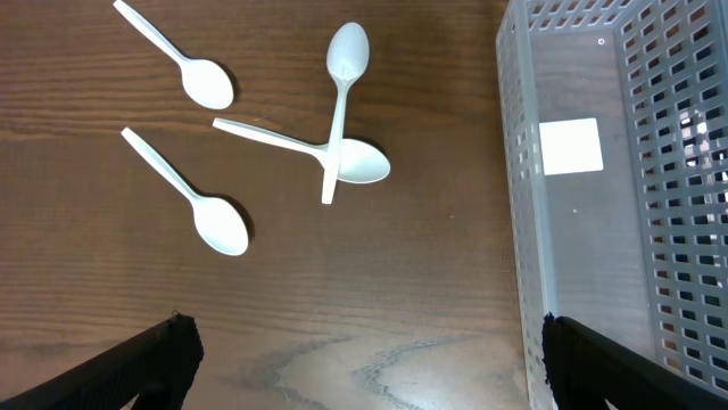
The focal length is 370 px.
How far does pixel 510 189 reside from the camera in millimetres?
313

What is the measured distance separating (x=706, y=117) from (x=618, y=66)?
9.4cm

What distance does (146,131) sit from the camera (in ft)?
1.116

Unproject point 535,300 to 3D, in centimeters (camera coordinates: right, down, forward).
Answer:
(11.7, 6.6, 25.6)

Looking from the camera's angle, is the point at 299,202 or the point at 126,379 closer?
the point at 126,379

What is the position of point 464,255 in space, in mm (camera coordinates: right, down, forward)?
(83, 43, 313)

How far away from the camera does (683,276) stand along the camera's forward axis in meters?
0.278

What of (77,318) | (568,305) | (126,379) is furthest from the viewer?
(77,318)

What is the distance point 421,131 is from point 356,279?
0.459ft

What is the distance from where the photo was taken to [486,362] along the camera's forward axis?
0.305m

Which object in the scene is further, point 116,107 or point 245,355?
point 116,107

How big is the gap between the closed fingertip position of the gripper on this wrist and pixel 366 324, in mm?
228

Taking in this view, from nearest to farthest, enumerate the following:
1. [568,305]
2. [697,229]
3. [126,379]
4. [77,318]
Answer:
[126,379], [697,229], [568,305], [77,318]

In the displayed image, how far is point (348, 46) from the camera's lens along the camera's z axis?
1.071ft

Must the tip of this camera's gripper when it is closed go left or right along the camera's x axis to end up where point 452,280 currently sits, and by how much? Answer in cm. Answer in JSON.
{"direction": "right", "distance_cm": 7.3}

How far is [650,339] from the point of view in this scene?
296 millimetres

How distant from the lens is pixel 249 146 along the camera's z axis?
1.091ft

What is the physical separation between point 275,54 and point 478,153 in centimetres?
20.4

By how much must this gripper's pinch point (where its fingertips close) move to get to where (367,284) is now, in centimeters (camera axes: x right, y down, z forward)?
(0.2, 3.4, 22.1)

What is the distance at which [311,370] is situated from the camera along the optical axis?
0.314 metres

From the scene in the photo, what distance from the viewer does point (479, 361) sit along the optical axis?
0.305 metres

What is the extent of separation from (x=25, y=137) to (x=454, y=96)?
404mm

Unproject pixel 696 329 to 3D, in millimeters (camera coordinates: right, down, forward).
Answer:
(241, 91, 267)

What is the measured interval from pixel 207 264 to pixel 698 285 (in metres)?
0.383

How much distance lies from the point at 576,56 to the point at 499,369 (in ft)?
0.901

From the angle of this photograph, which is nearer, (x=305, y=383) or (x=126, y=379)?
(x=126, y=379)

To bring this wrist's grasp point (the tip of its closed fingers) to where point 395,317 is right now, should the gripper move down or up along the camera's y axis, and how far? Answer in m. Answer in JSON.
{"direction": "down", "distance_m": 0.061}
